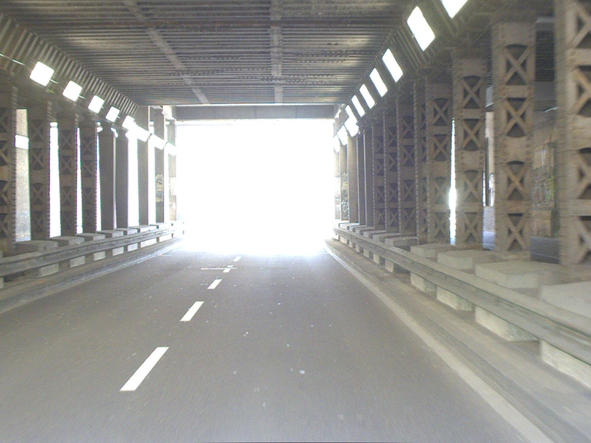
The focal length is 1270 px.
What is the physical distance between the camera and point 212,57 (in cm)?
2793

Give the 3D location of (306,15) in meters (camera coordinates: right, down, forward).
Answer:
(0.18, -3.47, 21.43)

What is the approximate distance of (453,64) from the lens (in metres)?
20.9

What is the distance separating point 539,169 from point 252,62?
15283 mm

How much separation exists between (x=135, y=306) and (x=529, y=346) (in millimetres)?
8290

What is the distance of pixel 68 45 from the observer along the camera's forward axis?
83.2 ft

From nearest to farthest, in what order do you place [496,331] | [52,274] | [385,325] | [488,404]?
[488,404]
[496,331]
[385,325]
[52,274]

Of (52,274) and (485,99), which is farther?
(52,274)

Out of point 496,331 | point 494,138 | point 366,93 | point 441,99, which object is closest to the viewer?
point 496,331

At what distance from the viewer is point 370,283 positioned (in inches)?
938

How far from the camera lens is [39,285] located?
71.5 ft

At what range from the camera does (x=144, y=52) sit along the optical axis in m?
26.8

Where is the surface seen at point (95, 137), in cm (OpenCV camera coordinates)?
(-533, -220, 3361)

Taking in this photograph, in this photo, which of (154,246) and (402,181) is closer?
(402,181)

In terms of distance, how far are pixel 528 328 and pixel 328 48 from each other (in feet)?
52.7

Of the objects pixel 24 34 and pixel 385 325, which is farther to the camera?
pixel 24 34

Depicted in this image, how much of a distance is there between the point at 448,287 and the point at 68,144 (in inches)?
603

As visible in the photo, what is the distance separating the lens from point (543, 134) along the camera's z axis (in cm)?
1447

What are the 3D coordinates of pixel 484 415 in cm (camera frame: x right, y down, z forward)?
(139, 142, 930)

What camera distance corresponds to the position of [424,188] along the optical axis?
26.7 m

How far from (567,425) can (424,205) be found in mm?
18886

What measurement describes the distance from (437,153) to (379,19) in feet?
8.54

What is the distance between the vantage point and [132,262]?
32.8 m
